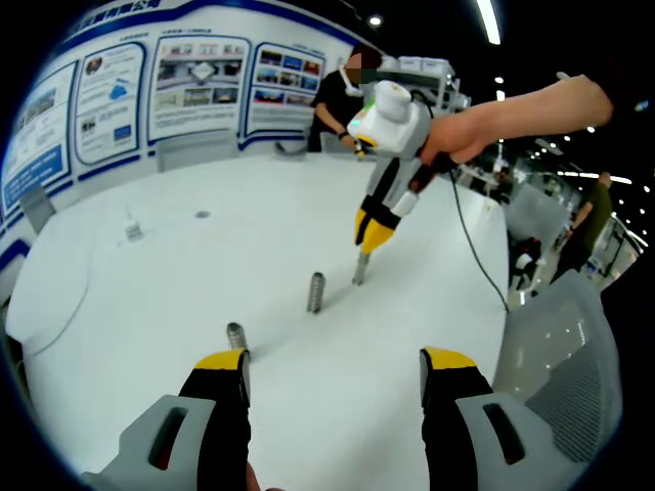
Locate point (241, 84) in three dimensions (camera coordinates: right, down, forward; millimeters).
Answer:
(-878, -1622, 1523)

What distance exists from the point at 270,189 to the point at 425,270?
46.9 cm

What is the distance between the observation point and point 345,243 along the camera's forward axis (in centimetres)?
40.7

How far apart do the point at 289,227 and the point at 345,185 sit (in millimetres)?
383

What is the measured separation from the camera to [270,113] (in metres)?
1.96

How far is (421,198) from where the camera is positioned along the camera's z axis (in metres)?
0.77

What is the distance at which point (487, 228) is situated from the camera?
660mm

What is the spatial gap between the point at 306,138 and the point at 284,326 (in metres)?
2.73

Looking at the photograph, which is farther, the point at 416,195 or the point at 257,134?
the point at 257,134

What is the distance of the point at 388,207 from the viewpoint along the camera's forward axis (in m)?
0.24

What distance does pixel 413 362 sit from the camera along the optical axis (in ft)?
0.70

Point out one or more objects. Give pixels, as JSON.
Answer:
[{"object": "grey mesh chair", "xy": [557, 348]}]

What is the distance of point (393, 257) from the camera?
392 mm

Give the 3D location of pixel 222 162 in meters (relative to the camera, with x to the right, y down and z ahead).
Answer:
(-0.514, -0.419, 0.877)

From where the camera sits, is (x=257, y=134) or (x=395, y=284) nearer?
(x=395, y=284)

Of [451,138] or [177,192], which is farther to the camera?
[177,192]

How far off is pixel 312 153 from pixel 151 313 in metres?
1.26

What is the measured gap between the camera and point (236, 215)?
1.448 feet
